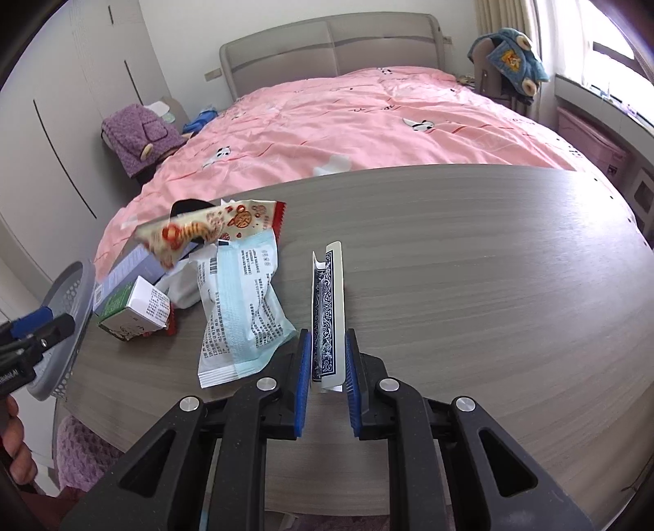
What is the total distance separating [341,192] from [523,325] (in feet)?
0.68

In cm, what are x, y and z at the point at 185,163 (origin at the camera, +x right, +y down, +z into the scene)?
(-48.3, -37.6, 70.2)

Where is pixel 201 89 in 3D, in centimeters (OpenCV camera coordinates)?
(-120.3, -176.9, 169.1)

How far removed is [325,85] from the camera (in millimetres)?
1220

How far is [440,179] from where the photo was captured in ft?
0.79

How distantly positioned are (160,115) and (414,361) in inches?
83.76

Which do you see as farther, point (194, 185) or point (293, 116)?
point (293, 116)

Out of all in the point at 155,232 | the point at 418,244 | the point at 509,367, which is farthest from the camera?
the point at 418,244

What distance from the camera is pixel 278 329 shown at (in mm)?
151

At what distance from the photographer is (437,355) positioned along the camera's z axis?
13.4 centimetres

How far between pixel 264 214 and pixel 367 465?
7.57 inches

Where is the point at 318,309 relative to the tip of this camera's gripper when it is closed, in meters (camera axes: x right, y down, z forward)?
(-0.006, -0.018, 0.002)

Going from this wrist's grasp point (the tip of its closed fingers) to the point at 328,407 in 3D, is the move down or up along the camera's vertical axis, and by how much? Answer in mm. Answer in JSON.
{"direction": "down", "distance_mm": 39}

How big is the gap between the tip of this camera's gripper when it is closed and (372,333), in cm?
3.6

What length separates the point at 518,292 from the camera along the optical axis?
0.14 m

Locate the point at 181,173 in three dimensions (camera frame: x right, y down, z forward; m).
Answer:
(-0.458, -0.318, 0.651)

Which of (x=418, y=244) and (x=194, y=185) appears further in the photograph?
(x=194, y=185)

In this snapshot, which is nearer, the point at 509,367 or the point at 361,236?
the point at 509,367

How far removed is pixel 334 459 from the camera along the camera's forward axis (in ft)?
0.36

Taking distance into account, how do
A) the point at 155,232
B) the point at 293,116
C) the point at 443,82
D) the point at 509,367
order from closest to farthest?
the point at 509,367 < the point at 155,232 < the point at 293,116 < the point at 443,82

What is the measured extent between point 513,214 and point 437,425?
222 mm

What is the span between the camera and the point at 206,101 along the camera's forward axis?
1781mm

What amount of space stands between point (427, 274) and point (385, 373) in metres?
0.11

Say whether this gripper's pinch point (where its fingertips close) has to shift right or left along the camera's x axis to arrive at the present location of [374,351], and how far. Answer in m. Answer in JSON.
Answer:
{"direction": "right", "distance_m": 0.028}

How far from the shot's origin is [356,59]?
1473 millimetres

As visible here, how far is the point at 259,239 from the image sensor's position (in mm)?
196

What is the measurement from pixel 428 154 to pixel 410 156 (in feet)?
0.12
